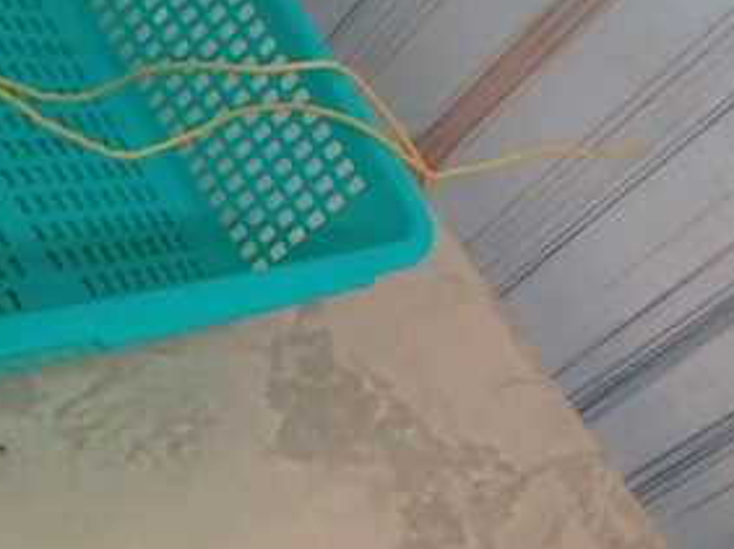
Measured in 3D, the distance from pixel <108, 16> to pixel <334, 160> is 15.7 cm.
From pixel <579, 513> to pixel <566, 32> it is 32.7 cm.
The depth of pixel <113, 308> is 34.5 cm.
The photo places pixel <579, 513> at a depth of 60.7 cm.
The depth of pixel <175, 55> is 55.4 cm.
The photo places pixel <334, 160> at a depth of 50.9 cm.
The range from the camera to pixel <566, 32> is 70.0 cm.
